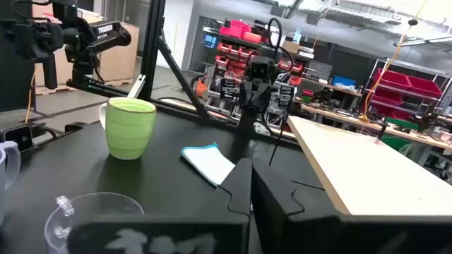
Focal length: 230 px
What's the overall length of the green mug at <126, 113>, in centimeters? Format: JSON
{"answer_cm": 12.6}
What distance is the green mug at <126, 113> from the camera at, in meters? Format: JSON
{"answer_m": 0.407}
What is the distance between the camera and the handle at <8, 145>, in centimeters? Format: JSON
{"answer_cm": 25.8}
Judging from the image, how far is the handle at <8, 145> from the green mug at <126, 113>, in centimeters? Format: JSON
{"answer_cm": 16.9}
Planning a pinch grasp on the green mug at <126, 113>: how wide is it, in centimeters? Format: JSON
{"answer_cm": 8.9}
